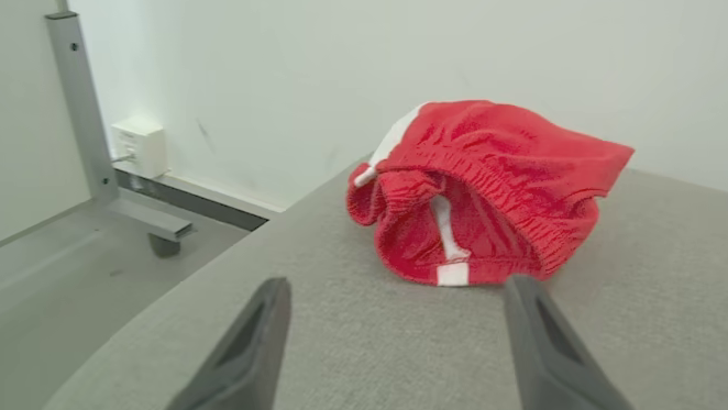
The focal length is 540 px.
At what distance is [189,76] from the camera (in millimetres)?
926

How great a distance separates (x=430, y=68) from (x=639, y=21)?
0.254 metres

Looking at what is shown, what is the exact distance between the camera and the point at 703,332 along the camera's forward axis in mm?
272

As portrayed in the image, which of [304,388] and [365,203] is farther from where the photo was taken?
[365,203]

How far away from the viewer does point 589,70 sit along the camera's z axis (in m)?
0.634

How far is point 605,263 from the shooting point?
0.330 metres

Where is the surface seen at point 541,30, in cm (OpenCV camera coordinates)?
(21.0, -20.5, 64.6)

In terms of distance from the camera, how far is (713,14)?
22.03 inches

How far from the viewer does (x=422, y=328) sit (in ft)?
0.928

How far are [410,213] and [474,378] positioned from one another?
0.105 metres

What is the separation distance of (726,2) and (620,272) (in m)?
0.403

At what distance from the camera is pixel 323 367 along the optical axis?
26.4cm

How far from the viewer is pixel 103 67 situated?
1.010 meters

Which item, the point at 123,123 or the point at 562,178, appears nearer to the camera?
the point at 562,178

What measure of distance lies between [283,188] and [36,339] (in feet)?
1.409

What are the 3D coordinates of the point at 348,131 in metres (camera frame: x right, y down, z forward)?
(-0.023, -0.109, 0.822)

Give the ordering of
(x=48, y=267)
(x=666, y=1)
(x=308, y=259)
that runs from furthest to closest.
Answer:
1. (x=48, y=267)
2. (x=666, y=1)
3. (x=308, y=259)

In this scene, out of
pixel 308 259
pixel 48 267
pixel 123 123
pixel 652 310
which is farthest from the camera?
pixel 123 123

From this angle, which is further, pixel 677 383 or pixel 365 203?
pixel 365 203

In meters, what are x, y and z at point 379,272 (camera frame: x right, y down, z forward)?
(0.010, 0.042, 0.328)

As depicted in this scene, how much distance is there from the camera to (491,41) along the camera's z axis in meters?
0.678

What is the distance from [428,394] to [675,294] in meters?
0.169

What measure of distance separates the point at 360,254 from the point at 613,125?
0.441m
